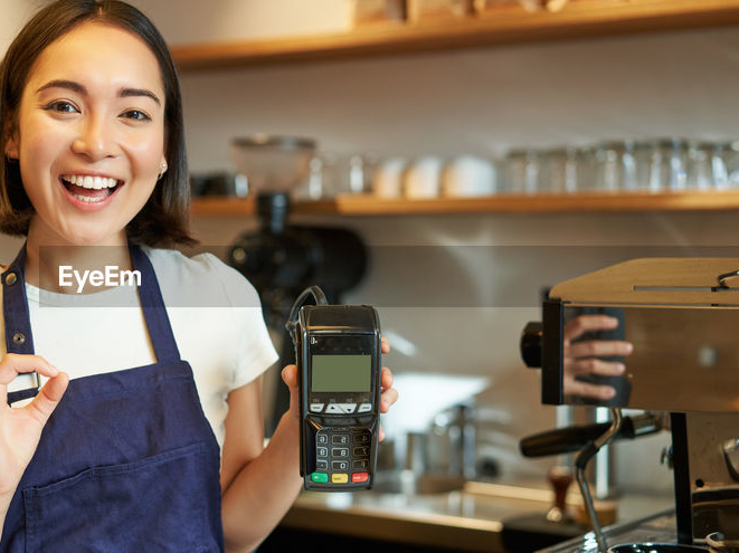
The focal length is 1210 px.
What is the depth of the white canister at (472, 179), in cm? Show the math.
Edges: (440, 177), (497, 177)
Actual size ≈ 11.2 cm
Size in the image = 497 − 440 = 57 px
Distance = focal length × actual size / size in the image = 1210 × 11.2 / 57 = 237.8 cm
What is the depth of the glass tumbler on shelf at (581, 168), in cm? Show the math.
Edges: (584, 146), (582, 191)
Actual size ≈ 8.6 cm
Size in the image = √((584 − 582)² + (191 − 146)²) = 45 px
Distance = focal length × actual size / size in the image = 1210 × 8.6 / 45 = 231.2 cm
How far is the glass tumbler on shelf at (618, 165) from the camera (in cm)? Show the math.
Edges: (615, 140), (615, 191)
Actual size ≈ 9.4 cm
Size in the image = 191 − 140 = 51 px
Distance = focal length × actual size / size in the image = 1210 × 9.4 / 51 = 223.0 cm
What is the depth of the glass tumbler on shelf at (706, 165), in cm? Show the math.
Edges: (707, 141), (707, 189)
Actual size ≈ 8.8 cm
Size in the image = 189 − 141 = 48 px
Distance = focal length × actual size / size in the image = 1210 × 8.8 / 48 = 221.8 cm
